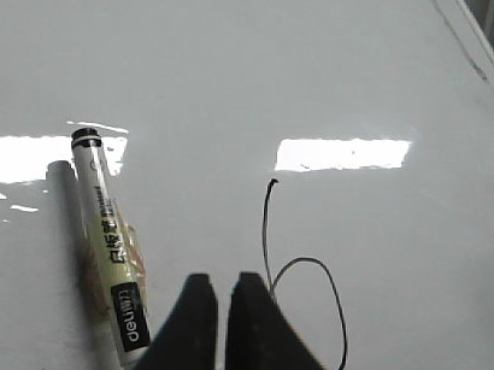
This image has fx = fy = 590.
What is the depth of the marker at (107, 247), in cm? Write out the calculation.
Real size: about 1.6 cm
Edges: (93, 251), (127, 243)
Size in pixels = sqrt((127 - 93)^2 + (251 - 243)^2) = 35 px
Depth = focal length * real size / size in pixels = 590 * 1.6 / 35 = 27.0 cm
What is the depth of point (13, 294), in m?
0.261
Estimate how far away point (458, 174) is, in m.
0.540
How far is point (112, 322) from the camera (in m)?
0.260
